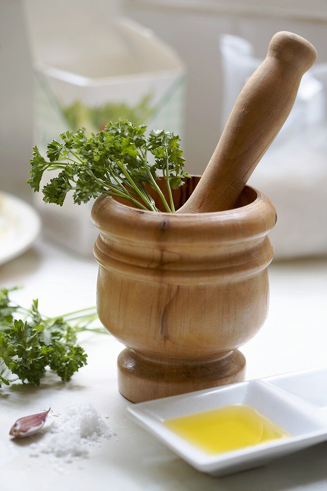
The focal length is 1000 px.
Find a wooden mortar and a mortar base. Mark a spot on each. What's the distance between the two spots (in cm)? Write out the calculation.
Wooden mortar: pixel (182, 290), depth ≈ 54.4 cm
Mortar base: pixel (174, 374), depth ≈ 57.9 cm
Gap across the image ≈ 5.1 cm
Depth gap = 57.9 - 54.4 = 3.5 cm
Straight-line distance = √(gap across the image² + depth gap²) = √(5.1² + 3.5²) = 6.2 cm
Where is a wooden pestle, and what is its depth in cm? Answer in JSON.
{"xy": [253, 124], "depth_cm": 58.5}
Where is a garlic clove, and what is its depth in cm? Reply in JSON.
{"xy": [28, 425], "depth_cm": 55.0}
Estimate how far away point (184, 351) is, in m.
0.556
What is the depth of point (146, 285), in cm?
54.8
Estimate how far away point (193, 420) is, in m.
0.532
